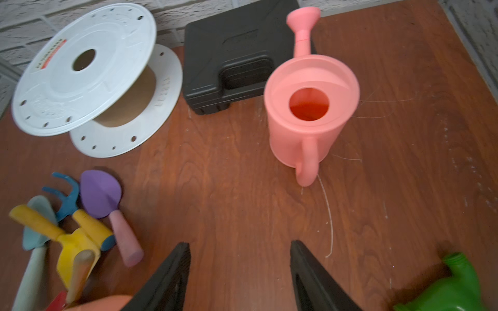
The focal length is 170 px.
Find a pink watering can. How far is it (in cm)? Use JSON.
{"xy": [312, 89], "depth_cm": 18.6}
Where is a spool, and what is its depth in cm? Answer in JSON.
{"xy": [99, 85], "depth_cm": 29.9}
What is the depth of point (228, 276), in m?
0.25
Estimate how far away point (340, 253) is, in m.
0.23
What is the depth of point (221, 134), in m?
0.33
